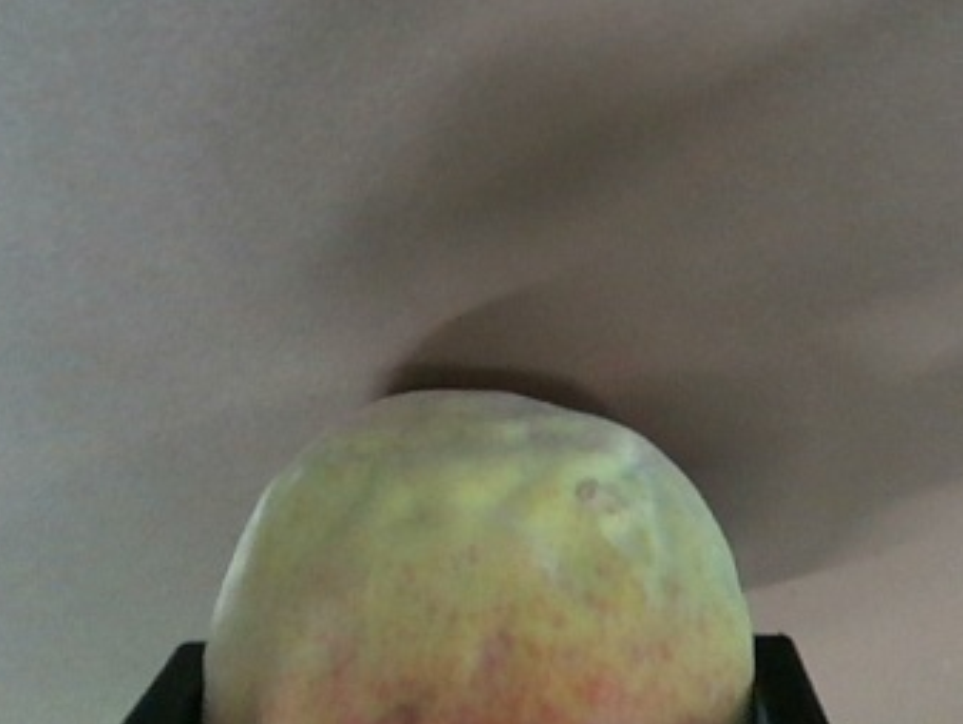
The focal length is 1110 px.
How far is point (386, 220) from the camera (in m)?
0.15
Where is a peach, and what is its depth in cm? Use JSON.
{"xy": [480, 648], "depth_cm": 12.2}
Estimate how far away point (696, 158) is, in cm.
13.8
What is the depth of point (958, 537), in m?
0.18
